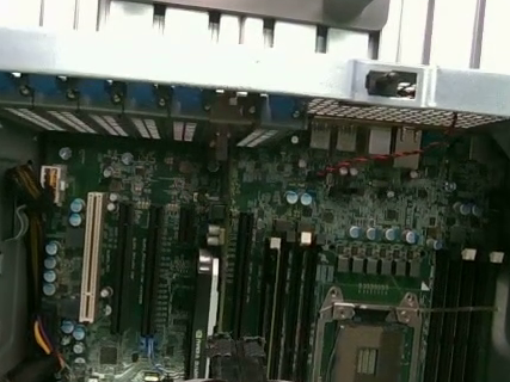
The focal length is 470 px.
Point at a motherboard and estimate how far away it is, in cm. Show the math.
Location: (300, 242)
Opposite edges: (44, 269), (495, 263)
Size in the image = √((495 − 44)² + (269 − 263)²) = 451 px
Physical size ≈ 31.8 cm
Distance = focal length × physical size / size in the image = 470 × 31.8 / 451 = 33.1 cm
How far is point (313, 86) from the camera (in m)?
0.17
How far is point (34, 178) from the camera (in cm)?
25.3
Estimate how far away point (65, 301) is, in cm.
31.8
